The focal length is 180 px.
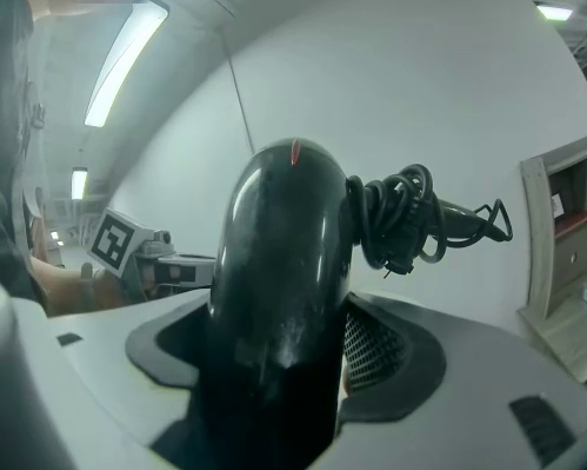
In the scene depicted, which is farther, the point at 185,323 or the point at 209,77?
the point at 209,77

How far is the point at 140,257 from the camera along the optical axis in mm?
177

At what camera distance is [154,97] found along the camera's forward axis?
111.3 centimetres

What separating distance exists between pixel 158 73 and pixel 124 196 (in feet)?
5.59

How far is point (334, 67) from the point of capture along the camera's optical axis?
1.879 feet

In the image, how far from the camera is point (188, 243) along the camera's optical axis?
1217 millimetres

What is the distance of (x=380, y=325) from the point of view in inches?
3.05

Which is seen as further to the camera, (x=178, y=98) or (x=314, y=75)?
(x=178, y=98)

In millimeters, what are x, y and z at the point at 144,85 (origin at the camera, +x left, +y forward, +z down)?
(1360, 935, -1307)

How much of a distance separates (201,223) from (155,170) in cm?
83.7

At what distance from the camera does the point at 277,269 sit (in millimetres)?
82

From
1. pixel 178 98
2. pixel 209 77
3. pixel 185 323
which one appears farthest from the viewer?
pixel 178 98

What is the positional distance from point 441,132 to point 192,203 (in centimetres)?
143.0

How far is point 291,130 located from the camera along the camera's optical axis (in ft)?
2.39

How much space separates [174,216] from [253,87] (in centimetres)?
111.5

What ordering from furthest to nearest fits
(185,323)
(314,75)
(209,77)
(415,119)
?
(209,77) > (314,75) > (415,119) > (185,323)

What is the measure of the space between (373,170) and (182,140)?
1.30 m

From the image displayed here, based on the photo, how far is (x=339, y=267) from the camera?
0.10m

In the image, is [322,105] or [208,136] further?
[208,136]

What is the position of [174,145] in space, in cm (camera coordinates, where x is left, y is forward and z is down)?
(94.5, 111.5, -68.6)

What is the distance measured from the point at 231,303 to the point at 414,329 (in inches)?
3.27

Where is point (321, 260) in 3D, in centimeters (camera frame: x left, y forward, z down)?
(-1.4, 8.7, 1.3)

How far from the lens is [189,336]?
0.266 feet
